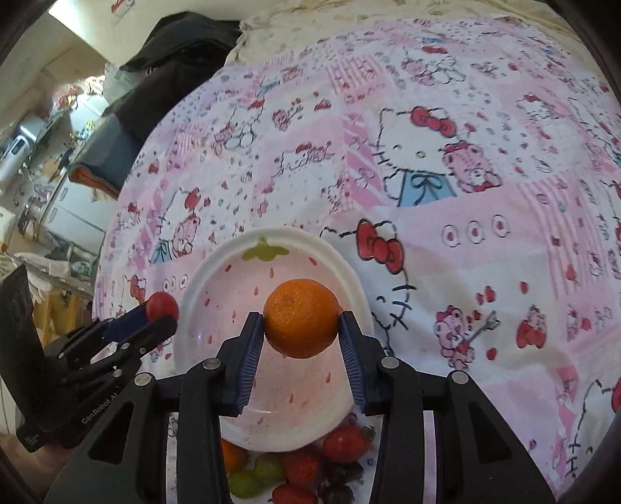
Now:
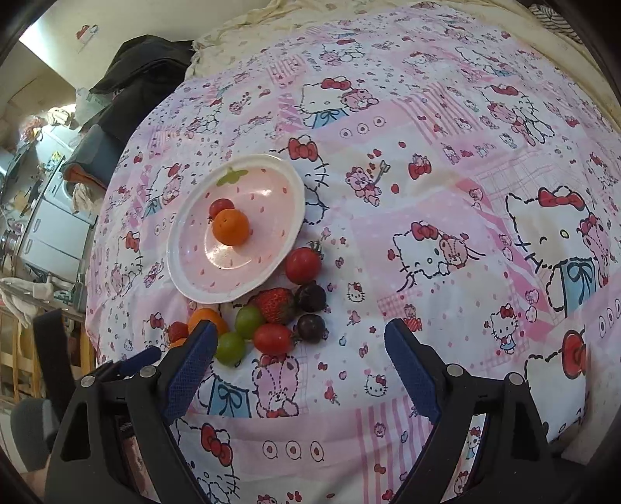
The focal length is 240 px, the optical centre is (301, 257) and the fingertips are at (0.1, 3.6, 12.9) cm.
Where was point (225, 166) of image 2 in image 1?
[256, 231]
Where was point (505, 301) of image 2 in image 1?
out of view
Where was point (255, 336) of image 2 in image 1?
[275, 495]
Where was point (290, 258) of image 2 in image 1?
[332, 437]
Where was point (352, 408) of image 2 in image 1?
out of view
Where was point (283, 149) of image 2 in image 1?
[348, 233]
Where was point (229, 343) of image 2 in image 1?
[245, 482]
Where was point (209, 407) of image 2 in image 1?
out of view
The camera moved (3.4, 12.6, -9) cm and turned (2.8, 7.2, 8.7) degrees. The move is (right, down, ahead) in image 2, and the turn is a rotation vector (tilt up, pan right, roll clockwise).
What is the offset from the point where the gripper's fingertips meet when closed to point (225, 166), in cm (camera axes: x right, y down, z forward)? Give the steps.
Match in image 1: (256, 231)
Lens distortion: too large to triangulate
Depth by eye ≈ 30.8 cm
Right of the camera ≈ -10.6 cm
Down from the camera ≈ -12.9 cm
Offset = (right, down, depth) - fingertips = (-10.6, -12.9, 30.8) - (0.1, 3.6, 12.9) = (-10.7, -16.5, 17.9) cm
Would the fingertips close on that exact spot? no
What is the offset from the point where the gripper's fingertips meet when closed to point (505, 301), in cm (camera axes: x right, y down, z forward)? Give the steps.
Match in image 1: out of view, so can't triangulate
Depth by eye ≈ 13.0 cm
Right of the camera ≈ 15.5 cm
Down from the camera ≈ 3.3 cm
Offset = (right, down, depth) - fingertips = (15.5, 3.3, 13.0) - (0.1, 3.6, 12.9) = (15.4, -0.3, 0.1) cm
Would the fingertips close on that exact spot? no
